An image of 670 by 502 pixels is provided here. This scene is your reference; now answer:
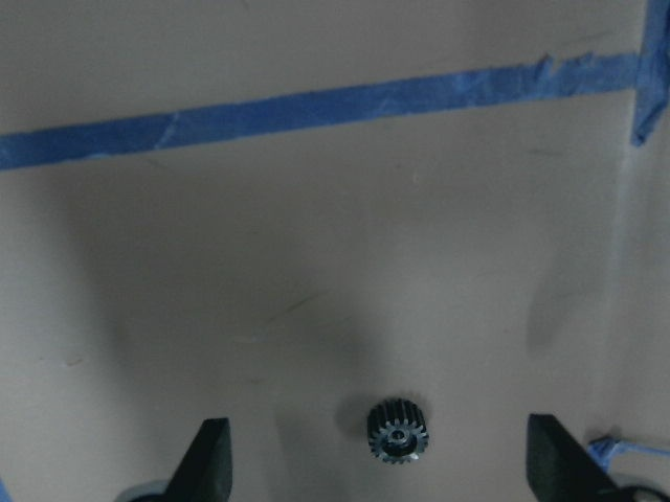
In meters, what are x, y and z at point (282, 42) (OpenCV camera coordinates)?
(-0.015, -0.057, 0.131)

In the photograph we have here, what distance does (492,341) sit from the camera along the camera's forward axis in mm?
171

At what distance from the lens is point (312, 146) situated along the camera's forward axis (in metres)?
0.142

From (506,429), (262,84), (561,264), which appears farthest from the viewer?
(506,429)

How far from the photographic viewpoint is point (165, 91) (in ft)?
0.442

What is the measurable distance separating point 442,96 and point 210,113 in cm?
6.6

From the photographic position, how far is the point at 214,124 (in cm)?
13.9

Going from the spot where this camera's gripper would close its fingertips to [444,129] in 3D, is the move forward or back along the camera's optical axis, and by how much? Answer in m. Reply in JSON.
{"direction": "back", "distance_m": 0.019}

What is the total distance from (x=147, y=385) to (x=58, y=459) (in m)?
0.053

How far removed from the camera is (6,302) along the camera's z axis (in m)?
0.159

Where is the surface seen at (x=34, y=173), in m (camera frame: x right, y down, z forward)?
(-0.089, -0.024, 0.143)

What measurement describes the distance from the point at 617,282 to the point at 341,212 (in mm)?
97

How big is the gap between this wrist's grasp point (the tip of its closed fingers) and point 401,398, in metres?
0.023

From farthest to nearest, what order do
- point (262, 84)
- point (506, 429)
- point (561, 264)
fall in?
point (506, 429) > point (561, 264) > point (262, 84)

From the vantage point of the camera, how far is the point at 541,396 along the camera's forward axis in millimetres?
182

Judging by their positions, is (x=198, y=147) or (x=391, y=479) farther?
(x=391, y=479)

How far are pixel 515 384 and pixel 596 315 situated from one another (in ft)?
0.124

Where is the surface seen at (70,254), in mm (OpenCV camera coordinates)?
(-84, 1, 153)

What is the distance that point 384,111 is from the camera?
0.139 m

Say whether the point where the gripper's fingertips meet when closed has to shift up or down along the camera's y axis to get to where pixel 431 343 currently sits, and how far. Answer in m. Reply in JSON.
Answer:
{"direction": "up", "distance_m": 0.026}

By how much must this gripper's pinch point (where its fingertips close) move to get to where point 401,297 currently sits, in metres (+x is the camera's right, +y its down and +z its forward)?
(0.009, -0.042, 0.003)

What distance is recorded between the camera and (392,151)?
14.3cm

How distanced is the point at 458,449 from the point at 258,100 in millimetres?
150

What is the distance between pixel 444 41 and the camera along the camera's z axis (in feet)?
0.433

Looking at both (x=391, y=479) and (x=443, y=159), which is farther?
(x=391, y=479)
